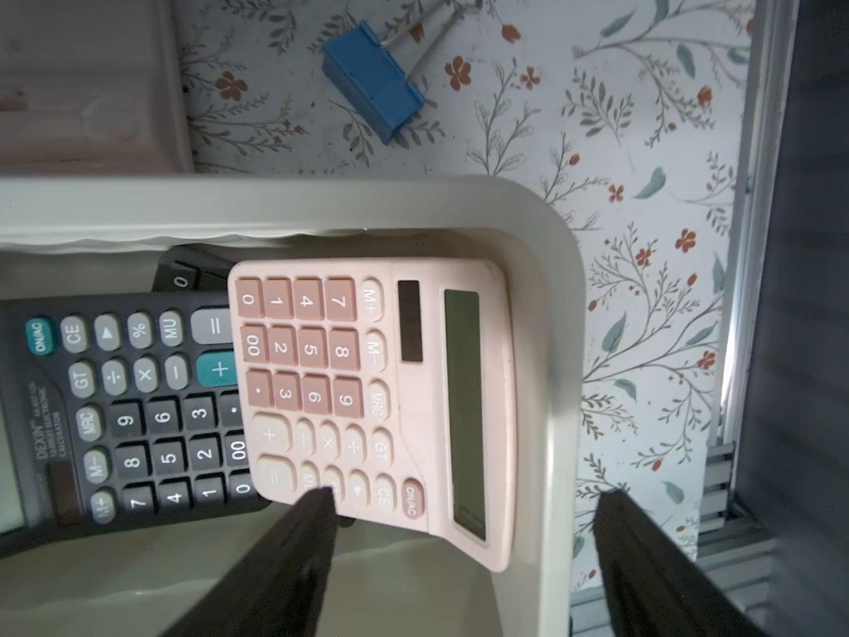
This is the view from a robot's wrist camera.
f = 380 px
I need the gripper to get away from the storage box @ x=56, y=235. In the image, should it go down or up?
Down.

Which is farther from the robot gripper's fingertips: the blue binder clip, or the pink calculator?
The blue binder clip.

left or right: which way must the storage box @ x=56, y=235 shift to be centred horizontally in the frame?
Right.

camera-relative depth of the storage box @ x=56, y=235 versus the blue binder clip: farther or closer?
Closer.

